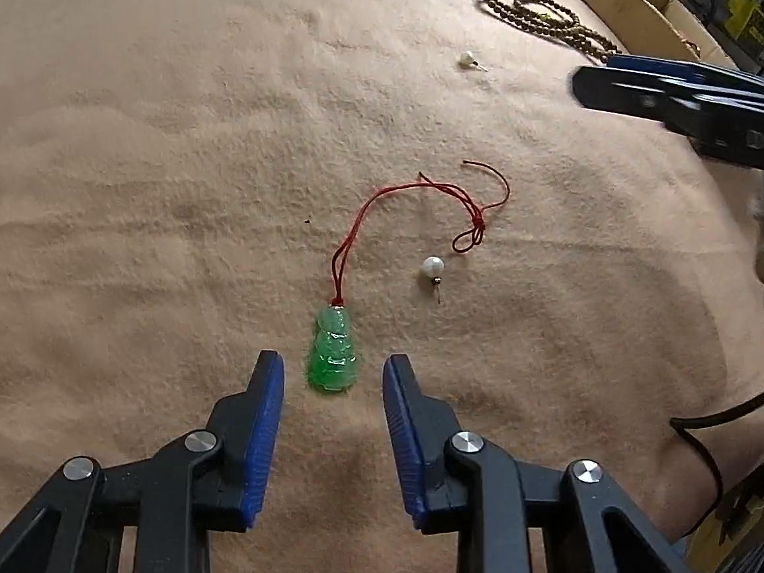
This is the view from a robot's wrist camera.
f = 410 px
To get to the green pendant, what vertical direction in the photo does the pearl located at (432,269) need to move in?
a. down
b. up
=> a. down
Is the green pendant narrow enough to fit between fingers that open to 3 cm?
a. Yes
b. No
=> a. Yes
